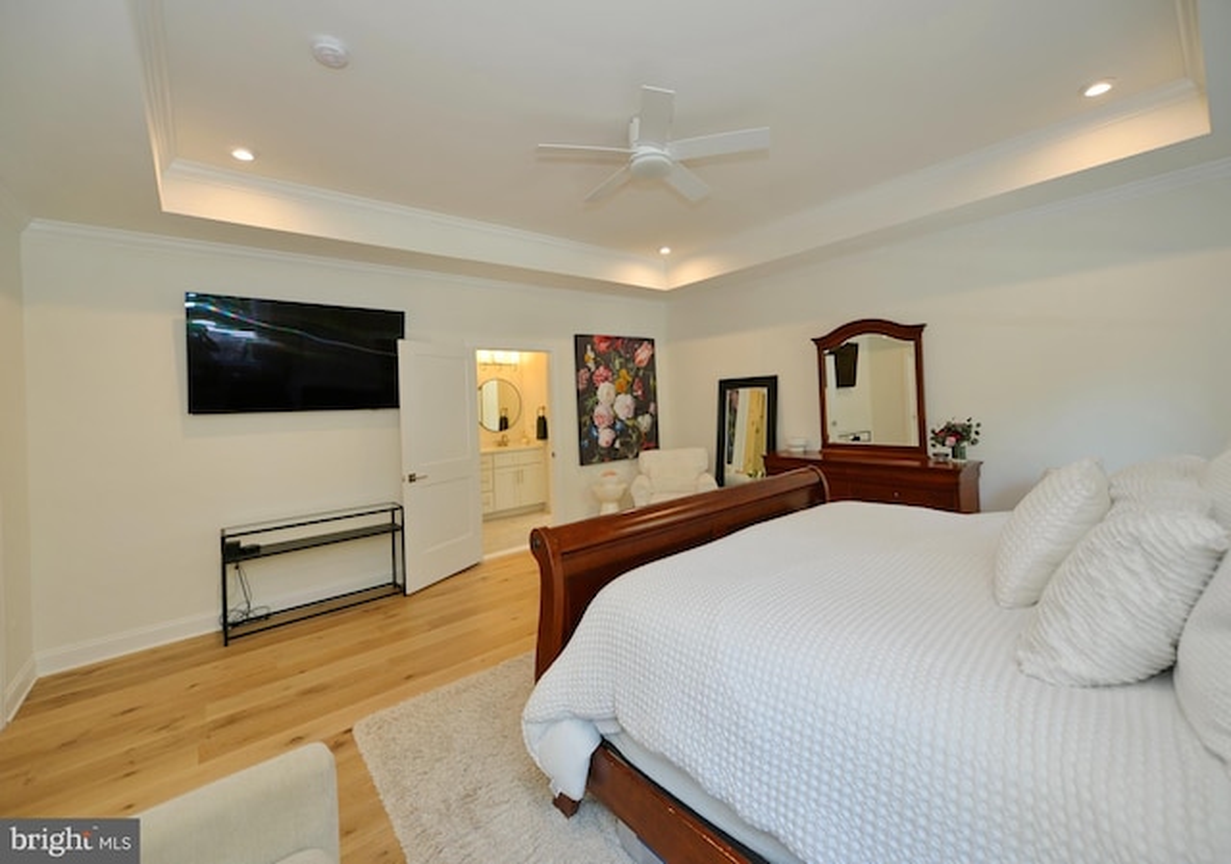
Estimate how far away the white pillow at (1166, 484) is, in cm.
146.8
